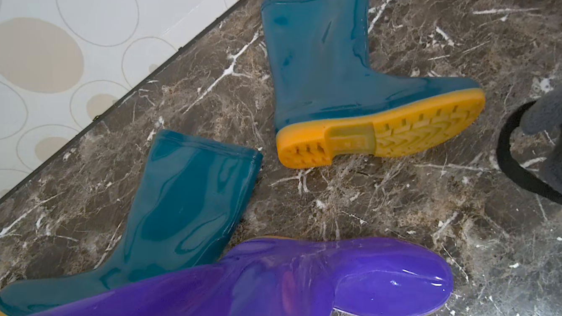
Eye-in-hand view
If a cover slid in from the right edge of the image, would the sole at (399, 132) be hidden after or before the teal boot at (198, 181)? Before
Imagine looking back at the camera from the far side of the scene. Would the sole be on your right or left compared to the teal boot? Left
If you cropped rows off the top of the photo one at a time, which of the sole or the teal boot would disappear first? The sole
After turning the picture upside down, would the teal boot end up nearer the bottom edge than the sole? No
